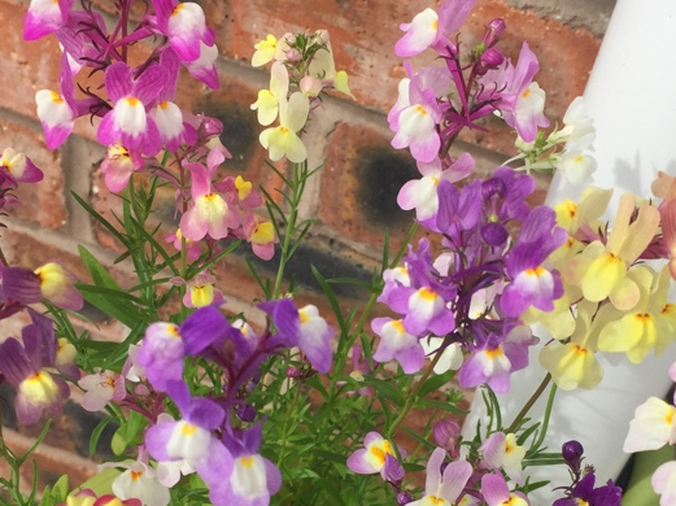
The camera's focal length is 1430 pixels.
Question: Need depth of the purple flower located at 33,370 from the camera. Measure in inches. Round it.
Answer: 15 inches

Question: The point at 144,86 and the point at 245,104: which is further from the camera?
Answer: The point at 245,104

Question: Can you tell how far the point at 35,251 is from the camera in inches? Round it.
Answer: 23 inches

Question: Camera-to-point at 72,436 range in inches? Round it.
Answer: 25 inches

